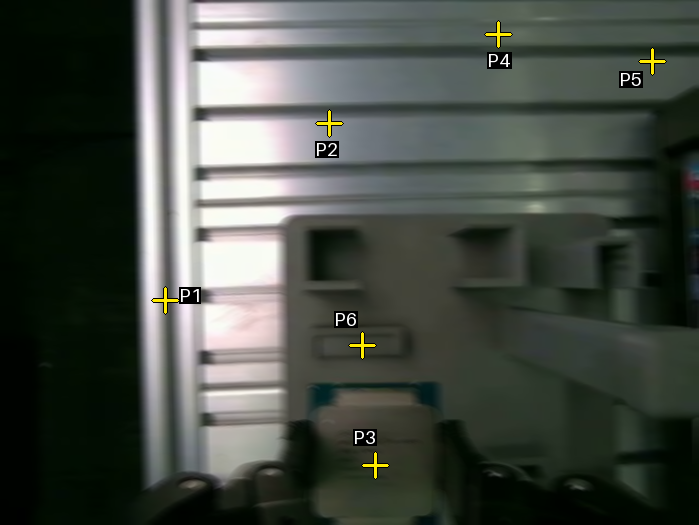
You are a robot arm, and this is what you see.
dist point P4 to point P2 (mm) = 131
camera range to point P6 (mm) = 265
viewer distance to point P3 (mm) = 148
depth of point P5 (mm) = 295
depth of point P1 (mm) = 279
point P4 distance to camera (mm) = 291
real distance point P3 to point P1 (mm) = 188
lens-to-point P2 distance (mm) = 286
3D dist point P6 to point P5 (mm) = 278
